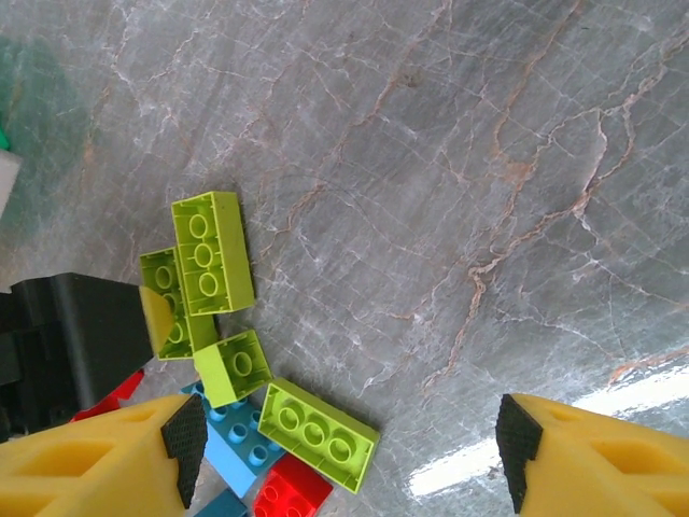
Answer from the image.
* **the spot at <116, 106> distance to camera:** 27.9 cm
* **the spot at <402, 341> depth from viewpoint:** 20.4 cm
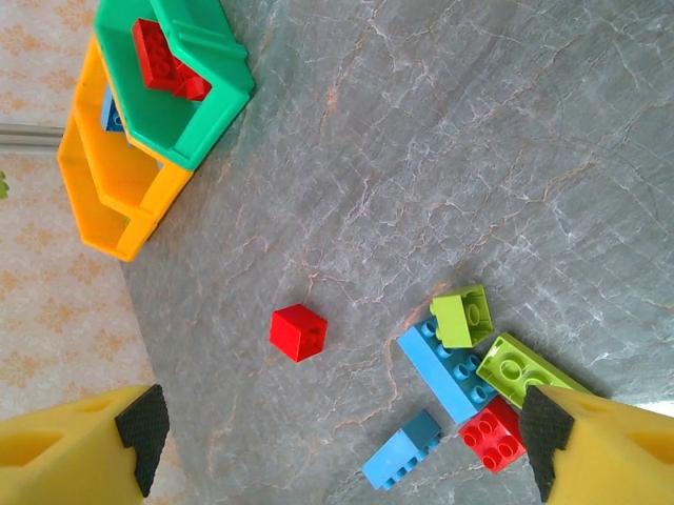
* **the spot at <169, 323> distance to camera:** 59.5 cm
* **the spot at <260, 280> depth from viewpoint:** 42.5 cm
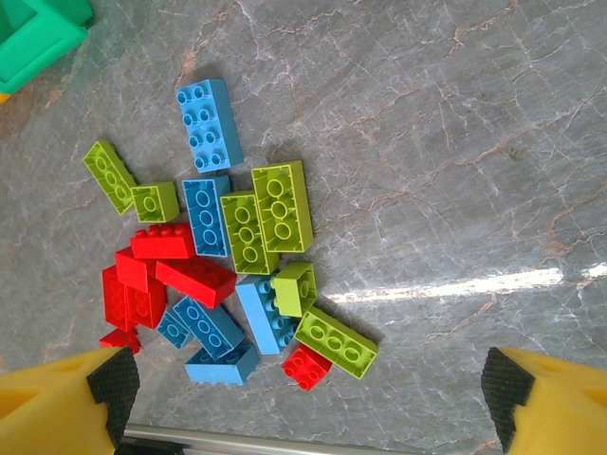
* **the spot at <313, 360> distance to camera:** 30.2 cm
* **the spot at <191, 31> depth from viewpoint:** 27.6 cm
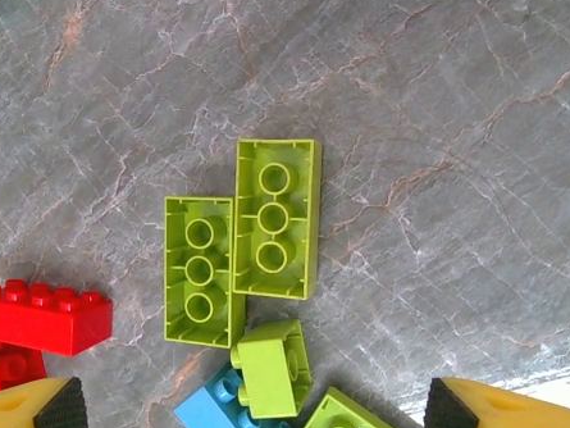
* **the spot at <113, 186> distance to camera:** 24.6 cm
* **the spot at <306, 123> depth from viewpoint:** 22.0 cm
